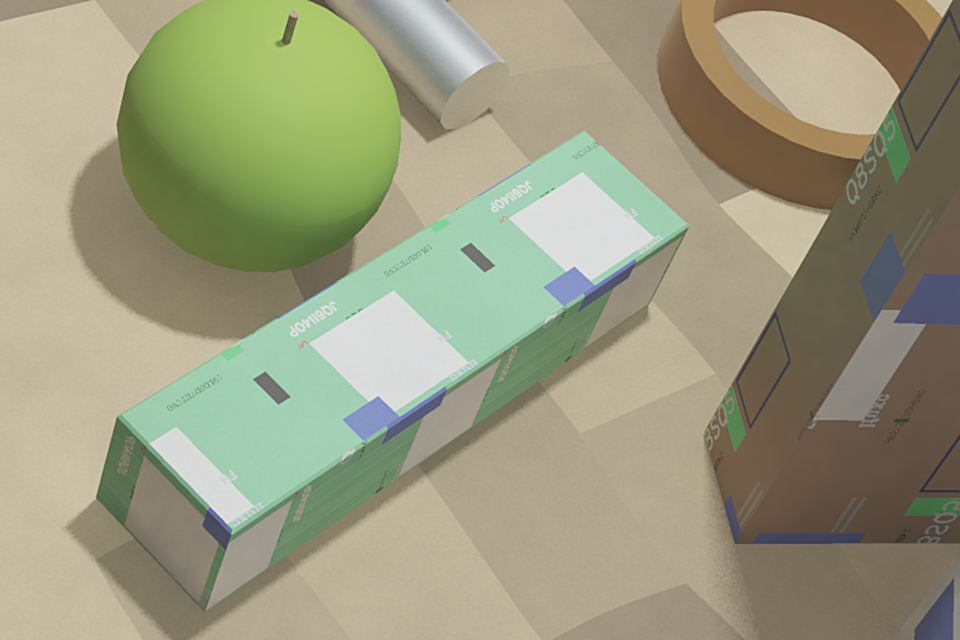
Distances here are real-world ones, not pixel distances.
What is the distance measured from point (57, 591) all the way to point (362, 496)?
84mm

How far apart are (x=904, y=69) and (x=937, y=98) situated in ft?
0.783

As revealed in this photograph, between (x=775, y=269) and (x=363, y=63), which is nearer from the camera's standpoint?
(x=363, y=63)

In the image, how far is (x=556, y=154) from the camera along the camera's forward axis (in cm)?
69.1

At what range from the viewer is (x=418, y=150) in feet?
2.397

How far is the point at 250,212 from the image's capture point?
0.639 m

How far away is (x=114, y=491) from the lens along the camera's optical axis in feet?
2.018

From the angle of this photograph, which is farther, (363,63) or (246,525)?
(363,63)

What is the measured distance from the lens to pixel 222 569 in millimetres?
598

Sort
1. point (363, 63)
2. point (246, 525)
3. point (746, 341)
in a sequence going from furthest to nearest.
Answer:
point (746, 341), point (363, 63), point (246, 525)

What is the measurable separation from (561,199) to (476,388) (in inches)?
2.59

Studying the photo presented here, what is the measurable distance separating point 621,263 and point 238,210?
0.108 metres

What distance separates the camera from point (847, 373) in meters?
0.611

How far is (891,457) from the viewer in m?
0.647

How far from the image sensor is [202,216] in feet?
2.107

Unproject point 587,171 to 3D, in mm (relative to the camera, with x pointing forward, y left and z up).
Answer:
(691, -30, 42)

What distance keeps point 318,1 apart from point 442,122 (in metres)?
0.062

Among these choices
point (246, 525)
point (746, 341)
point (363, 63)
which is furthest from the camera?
point (746, 341)

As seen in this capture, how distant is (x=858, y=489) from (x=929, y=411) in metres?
0.037

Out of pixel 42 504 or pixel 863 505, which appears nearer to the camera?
pixel 42 504

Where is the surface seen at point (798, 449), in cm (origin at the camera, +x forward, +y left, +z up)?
(63.6, -8.3, -3.4)

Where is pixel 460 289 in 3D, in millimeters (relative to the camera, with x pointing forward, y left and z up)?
(651, 5, 8)

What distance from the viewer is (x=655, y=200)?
2.266 ft
